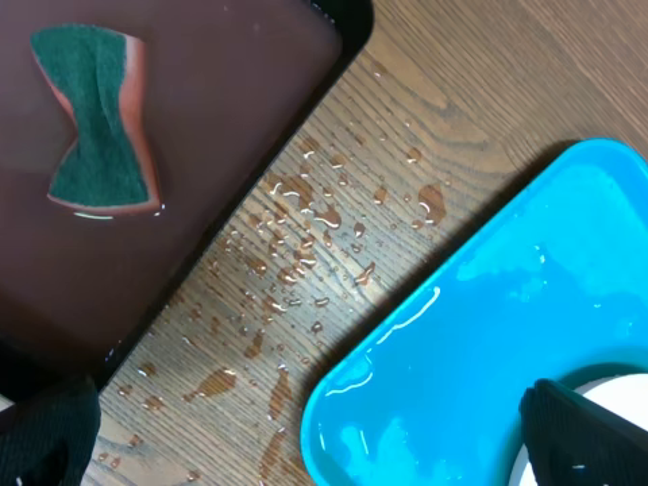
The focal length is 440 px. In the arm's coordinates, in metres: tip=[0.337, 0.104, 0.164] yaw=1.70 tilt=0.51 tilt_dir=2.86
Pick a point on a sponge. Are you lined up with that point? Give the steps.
Sponge: at (89, 56)
Going straight down, the gripper lands at: (248, 301)
Gap right in the picture: about -0.082 m
Gap up in the picture: about 0.126 m
Picture right, in the arm's axes = (cos(yaw), sin(yaw)) = (cos(1.70), sin(1.70)) = (-0.129, 0.992)
Picture up, in the arm's axes = (-sin(yaw), cos(yaw)) = (-0.992, -0.129)
Move = gap right * picture right + gap up * picture up = -0.082 * (-0.129, 0.992) + 0.126 * (-0.992, -0.129) = (-0.114, -0.098) m
Goal = tip + move = (0.337, 0.104) + (-0.114, -0.098) = (0.223, 0.006) m
Distance to move = sqrt((-0.114)^2 + (-0.098)^2) = 0.150 m
Lined up (within 0.02 m)? 0.150 >= 0.02, so no
